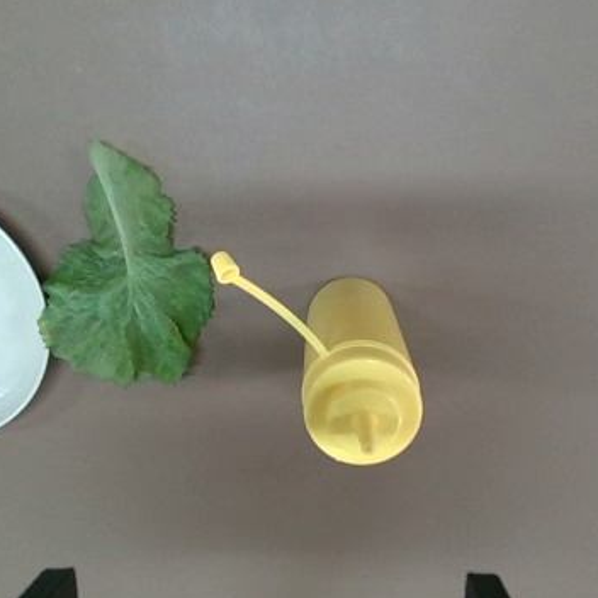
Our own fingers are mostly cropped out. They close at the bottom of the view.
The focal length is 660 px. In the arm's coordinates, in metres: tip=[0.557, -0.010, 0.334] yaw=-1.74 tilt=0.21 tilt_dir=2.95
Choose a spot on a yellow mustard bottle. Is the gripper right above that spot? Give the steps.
Yellow mustard bottle: at (357, 367)
Spot straight below the gripper: (303, 283)
Gap right in the picture: about 0.030 m
Gap up in the picture: about -0.006 m
Picture right, in the arm's axes = (cos(yaw), sin(yaw)) = (cos(-1.74), sin(-1.74)) = (-0.168, -0.986)
Picture up, in the arm's axes = (-sin(yaw), cos(yaw)) = (0.986, -0.168)
Move = gap right * picture right + gap up * picture up = 0.030 * (-0.168, -0.986) + (-0.006) * (0.986, -0.168) = (-0.011, -0.029) m
Goal = tip + move = (0.557, -0.010) + (-0.011, -0.029) = (0.546, -0.039) m
Distance to move = sqrt((-0.011)^2 + (-0.029)^2) = 0.031 m
Lined up (within 0.02 m)? 0.031 >= 0.02, so no
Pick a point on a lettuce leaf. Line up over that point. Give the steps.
Lettuce leaf: at (124, 287)
Spot straight below the gripper: (303, 283)
Gap right in the picture: about -0.126 m
Gap up in the picture: about 0.004 m
Picture right, in the arm's axes = (cos(yaw), sin(yaw)) = (cos(-1.74), sin(-1.74)) = (-0.168, -0.986)
Picture up, in the arm's axes = (-sin(yaw), cos(yaw)) = (0.986, -0.168)
Move = gap right * picture right + gap up * picture up = -0.126 * (-0.168, -0.986) + 0.004 * (0.986, -0.168) = (0.025, 0.124) m
Goal = tip + move = (0.557, -0.010) + (0.025, 0.124) = (0.582, 0.114) m
Distance to move = sqrt(0.025^2 + 0.124^2) = 0.126 m
Lined up before moving (within 0.02 m)? 0.126 >= 0.02, so no
